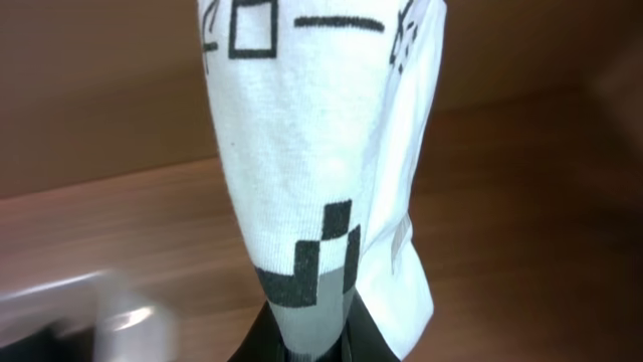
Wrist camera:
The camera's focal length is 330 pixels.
1. Point (95, 118) is how far from the camera? Reply in plain English.
That's 15.3 in.
2. Farther one, point (569, 287) or point (637, 87)? Reply in plain English.
It's point (637, 87).
3. How far from point (569, 287) is point (171, 284)? Reply in plain English.
The distance is about 19.9 in.
